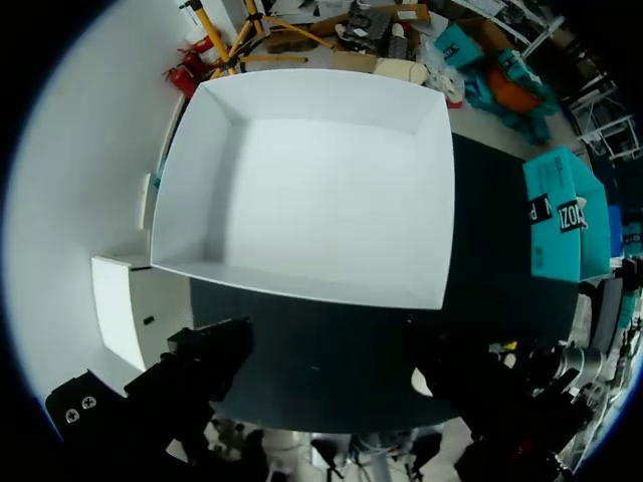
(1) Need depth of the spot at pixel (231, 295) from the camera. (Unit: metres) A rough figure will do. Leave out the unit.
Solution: 0.36
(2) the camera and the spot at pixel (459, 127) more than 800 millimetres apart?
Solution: yes
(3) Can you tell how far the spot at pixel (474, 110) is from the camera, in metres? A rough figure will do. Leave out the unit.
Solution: 1.09
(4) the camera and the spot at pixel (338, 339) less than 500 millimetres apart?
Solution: yes
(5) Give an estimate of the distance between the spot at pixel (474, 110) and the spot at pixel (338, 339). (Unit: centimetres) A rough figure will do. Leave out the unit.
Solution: 182
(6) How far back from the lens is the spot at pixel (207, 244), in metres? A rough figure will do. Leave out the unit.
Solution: 0.36
